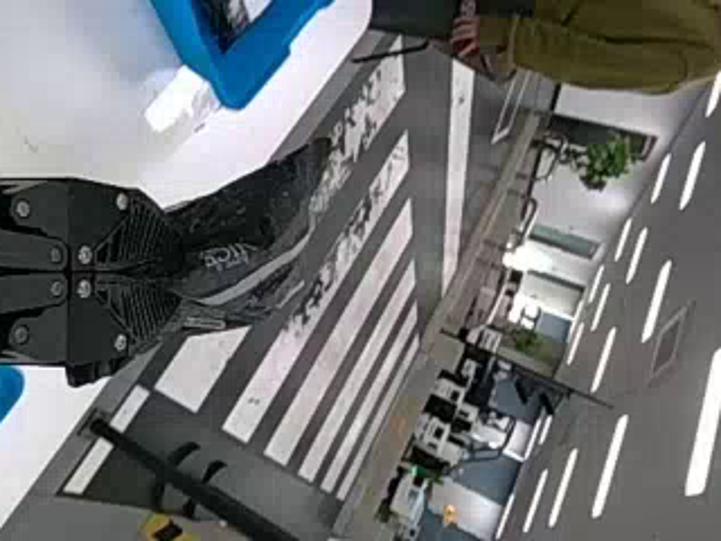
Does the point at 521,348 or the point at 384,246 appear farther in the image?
the point at 521,348

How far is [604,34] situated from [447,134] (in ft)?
10.074

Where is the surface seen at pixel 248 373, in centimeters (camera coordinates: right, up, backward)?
(-59.5, -54.5, -257.3)

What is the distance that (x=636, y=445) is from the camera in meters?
5.383

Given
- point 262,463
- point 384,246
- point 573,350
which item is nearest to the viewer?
point 262,463

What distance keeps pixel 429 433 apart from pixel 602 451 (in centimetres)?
360.0

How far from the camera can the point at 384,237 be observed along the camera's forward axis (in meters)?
3.795

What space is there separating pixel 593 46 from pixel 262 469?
118.93 inches

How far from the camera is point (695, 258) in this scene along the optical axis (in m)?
5.648

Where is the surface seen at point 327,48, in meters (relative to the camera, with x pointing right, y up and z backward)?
(-0.052, 0.348, -0.760)

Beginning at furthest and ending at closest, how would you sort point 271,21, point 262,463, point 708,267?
point 708,267 > point 262,463 > point 271,21

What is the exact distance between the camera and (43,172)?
1.352ft

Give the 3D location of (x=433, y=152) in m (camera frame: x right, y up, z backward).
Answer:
(0.615, 1.006, -4.188)

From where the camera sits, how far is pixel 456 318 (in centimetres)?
824.4

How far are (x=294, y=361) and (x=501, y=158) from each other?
5.576 m

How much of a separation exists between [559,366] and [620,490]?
13.100ft

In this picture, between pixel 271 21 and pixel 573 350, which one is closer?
pixel 271 21

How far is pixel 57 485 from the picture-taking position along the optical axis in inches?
62.51

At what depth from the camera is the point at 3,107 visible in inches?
14.36

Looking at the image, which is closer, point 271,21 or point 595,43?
point 271,21

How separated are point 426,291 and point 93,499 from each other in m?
4.672

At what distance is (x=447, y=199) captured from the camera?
204.61 inches

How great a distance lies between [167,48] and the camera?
0.486 m
